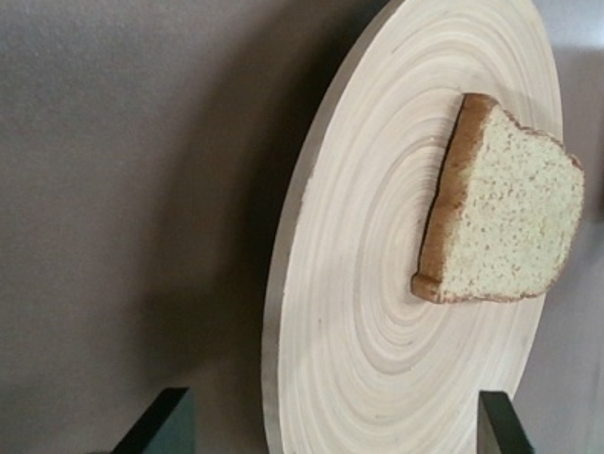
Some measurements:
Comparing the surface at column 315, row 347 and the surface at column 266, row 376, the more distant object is the surface at column 315, row 347.
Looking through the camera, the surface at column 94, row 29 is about 6.9 in away.
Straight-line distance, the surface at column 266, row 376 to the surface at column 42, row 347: 2.6 in.
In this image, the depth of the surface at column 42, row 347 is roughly 7.2 in.
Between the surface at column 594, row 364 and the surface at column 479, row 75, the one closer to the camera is the surface at column 479, row 75.
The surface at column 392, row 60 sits 9.3 in from the camera.
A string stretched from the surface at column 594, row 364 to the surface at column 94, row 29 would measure 35.4 in.
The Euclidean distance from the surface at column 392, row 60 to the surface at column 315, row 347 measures 4.8 in.
